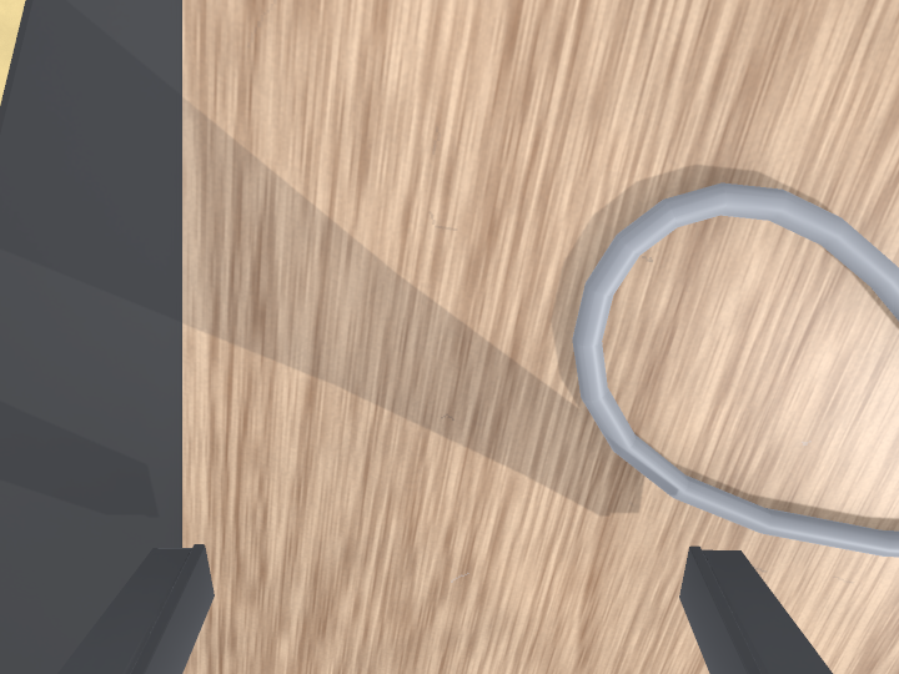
Operator: So is the point at (x=348, y=18) left of the fingers, or right of them?
Robot: left
Operator: Determine the left-right offset of the point at (x=231, y=146) from the fingertips. Use centimetres. No need to be exact. Don't use digits.
Robot: left by three centimetres
Operator: Give the two-axis move, ignoring depth, that centers the gripper on the point at (x=633, y=375). Use centimetres. No need to be exact. Don't use digits.
Robot: right by four centimetres and up by four centimetres
Operator: Still short of the point at (x=348, y=18) after the jaws advance 3 centimetres straight ahead? True or false?
Robot: false
Operator: camera view, up or down, to get the fingers pointed at the point at (x=231, y=146)
Robot: up
Operator: Up or down in the image to point at the point at (x=348, y=18)?
Robot: up
